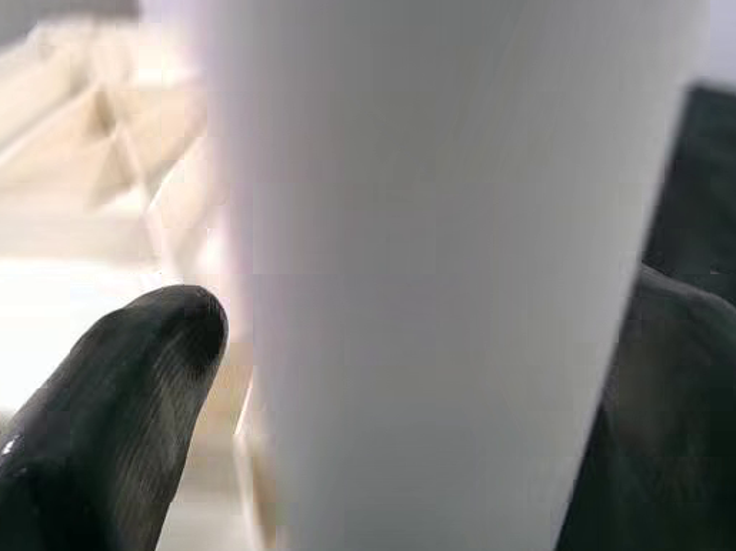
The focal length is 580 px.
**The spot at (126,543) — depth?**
6.3 cm.

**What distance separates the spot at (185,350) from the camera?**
7.8 cm.

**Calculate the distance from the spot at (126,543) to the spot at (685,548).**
6.2 cm.

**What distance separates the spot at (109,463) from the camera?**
6.1 cm.

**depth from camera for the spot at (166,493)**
7.7 cm.

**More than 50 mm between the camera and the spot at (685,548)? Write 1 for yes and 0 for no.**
1

